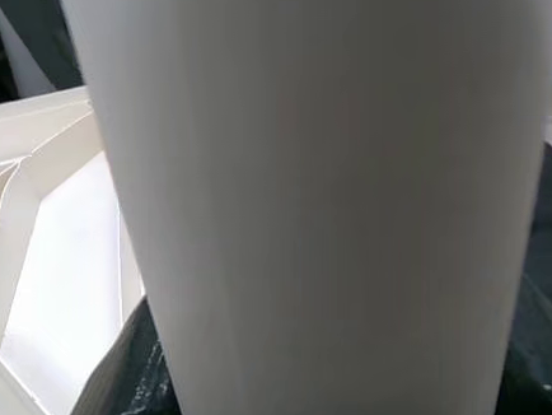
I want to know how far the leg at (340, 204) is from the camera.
0.050 metres.
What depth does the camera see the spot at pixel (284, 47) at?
0.044 metres.
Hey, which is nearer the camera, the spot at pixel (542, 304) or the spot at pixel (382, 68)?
The spot at pixel (382, 68).
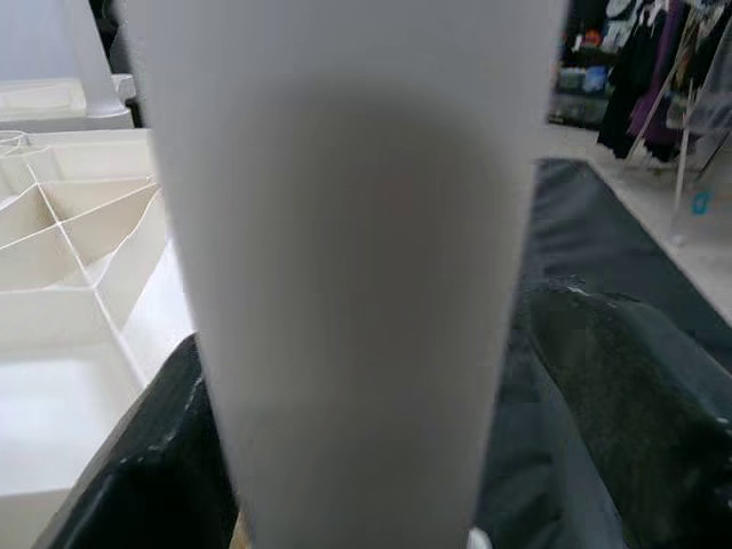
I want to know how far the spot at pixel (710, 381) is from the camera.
0.058 metres.
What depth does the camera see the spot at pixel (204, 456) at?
0.061 metres.
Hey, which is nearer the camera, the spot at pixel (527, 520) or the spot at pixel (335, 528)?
The spot at pixel (335, 528).
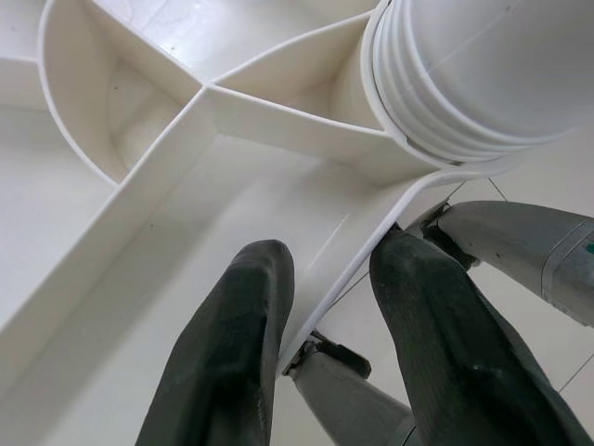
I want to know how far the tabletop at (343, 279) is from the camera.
0.095 metres.
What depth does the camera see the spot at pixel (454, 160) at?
0.092 metres.
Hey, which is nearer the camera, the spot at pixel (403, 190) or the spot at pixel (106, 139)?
The spot at pixel (403, 190).
